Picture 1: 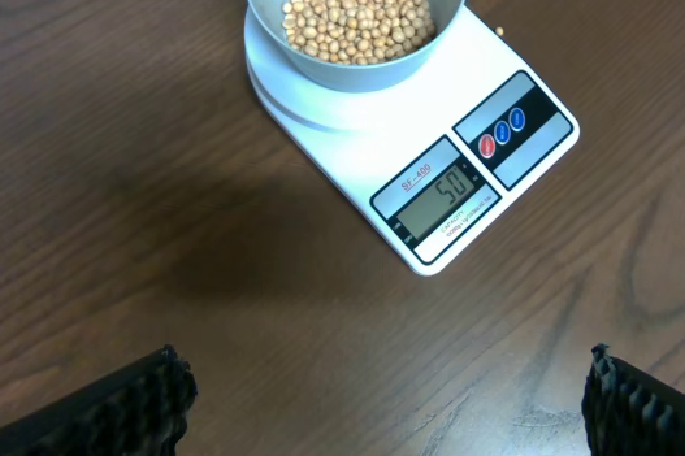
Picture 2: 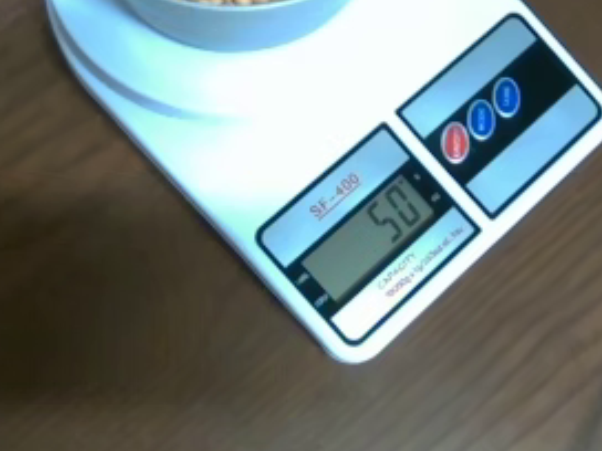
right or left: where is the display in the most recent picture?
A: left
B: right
B
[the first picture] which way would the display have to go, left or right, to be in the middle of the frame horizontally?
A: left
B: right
A
